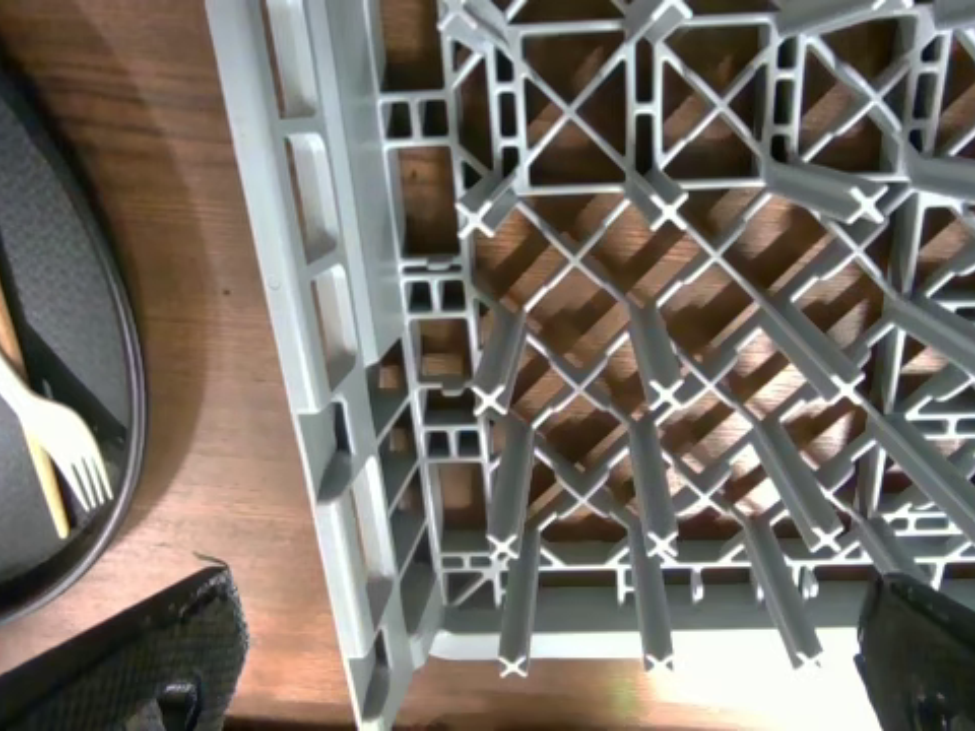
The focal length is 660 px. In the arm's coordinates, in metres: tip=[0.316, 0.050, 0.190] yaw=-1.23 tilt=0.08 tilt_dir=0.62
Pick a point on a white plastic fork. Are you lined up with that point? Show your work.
White plastic fork: pixel (45, 417)
Spot straight below the gripper: (565, 286)
Offset right in the image ≈ -0.241 m
Offset up in the image ≈ -0.062 m
Image right, in the arm's axes = (cos(yaw), sin(yaw)) = (cos(-1.23), sin(-1.23)) = (0.334, -0.942)
Image up, in the arm's axes = (-sin(yaw), cos(yaw)) = (0.942, 0.334)
Move = offset right · image right + offset up · image up = -0.241 · (0.334, -0.942) + (-0.062) · (0.942, 0.334) = (-0.139, 0.206) m
New position = tip + move = (0.316, 0.050) + (-0.139, 0.206) = (0.177, 0.256) m
Length of the move = √((-0.139)² + 0.206²) = 0.249 m
Lined up (within 0.02 m)? 0.249 ≥ 0.02, so no
